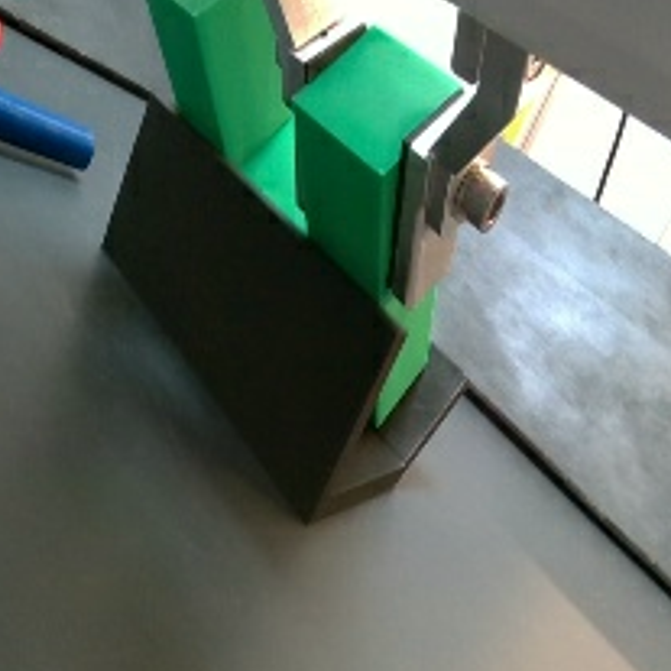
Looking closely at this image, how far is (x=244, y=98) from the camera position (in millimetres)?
167

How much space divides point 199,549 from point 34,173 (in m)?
0.160

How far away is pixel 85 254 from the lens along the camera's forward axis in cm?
18.2

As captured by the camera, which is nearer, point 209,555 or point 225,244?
point 209,555

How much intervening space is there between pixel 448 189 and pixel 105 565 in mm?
88

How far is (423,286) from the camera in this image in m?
0.131

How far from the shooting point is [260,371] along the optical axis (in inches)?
5.99

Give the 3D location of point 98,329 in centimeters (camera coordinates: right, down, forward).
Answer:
(-7.1, -0.1, 15.2)

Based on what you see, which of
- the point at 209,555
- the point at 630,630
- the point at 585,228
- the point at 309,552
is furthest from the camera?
the point at 585,228

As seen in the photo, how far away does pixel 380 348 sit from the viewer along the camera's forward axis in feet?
0.433

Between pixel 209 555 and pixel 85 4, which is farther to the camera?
pixel 85 4

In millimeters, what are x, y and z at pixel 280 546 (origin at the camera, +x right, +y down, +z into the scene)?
(-14, 40, 128)

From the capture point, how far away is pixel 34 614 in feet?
0.266

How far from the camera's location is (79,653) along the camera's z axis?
81 mm

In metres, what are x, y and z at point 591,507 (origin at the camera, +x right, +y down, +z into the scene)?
(0.158, 0.079, 0.311)

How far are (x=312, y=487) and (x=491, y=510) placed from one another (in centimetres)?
11.8

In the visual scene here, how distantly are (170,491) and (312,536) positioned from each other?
0.040m

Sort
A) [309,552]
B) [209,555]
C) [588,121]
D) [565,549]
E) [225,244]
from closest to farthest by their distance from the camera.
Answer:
[209,555] < [309,552] < [225,244] < [565,549] < [588,121]

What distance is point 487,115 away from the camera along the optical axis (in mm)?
102

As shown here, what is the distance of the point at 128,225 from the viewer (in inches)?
7.37

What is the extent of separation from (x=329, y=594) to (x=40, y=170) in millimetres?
183
